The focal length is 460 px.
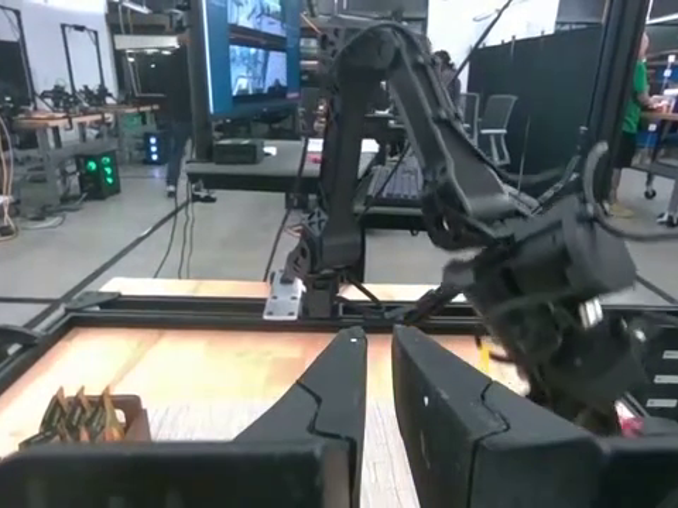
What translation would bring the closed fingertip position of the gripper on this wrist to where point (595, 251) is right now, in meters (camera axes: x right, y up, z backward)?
(0.171, 0.022, -0.212)

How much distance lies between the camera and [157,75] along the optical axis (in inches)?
196.67

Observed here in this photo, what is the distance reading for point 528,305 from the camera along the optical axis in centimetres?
35.8

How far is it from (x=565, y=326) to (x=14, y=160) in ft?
15.880

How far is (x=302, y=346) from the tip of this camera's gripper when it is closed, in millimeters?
533

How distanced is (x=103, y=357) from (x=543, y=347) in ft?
1.711

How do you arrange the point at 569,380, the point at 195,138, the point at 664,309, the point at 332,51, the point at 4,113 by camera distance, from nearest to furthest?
the point at 569,380
the point at 332,51
the point at 664,309
the point at 195,138
the point at 4,113

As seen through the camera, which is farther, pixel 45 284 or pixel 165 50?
pixel 165 50

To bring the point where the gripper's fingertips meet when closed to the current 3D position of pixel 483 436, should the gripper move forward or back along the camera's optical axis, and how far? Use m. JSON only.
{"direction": "back", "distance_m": 0.051}

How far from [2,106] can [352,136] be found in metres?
4.355

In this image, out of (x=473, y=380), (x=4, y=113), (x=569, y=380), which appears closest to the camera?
(x=473, y=380)

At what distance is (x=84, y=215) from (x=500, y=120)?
13.210 feet

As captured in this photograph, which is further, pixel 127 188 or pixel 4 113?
pixel 127 188

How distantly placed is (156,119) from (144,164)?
557 millimetres

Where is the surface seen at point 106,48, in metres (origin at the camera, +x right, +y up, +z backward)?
(-2.487, 2.200, -4.840)

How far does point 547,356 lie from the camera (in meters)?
0.361

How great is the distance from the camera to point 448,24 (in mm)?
4878

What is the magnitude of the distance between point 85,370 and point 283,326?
0.259m

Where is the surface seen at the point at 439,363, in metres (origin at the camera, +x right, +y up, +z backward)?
(0.018, -0.020, -0.083)

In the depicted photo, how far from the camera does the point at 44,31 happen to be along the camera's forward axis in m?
4.405

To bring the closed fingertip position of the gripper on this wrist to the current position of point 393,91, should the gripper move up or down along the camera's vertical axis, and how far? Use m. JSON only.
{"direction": "up", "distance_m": 0.178}

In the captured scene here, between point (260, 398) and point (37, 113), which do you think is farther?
point (37, 113)

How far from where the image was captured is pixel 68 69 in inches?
180.21

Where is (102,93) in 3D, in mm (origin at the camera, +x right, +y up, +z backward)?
(-2507, 1699, -4793)

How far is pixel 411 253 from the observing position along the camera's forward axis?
10.515 ft

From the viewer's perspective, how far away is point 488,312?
0.386 m

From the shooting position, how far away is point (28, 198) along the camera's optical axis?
13.108ft
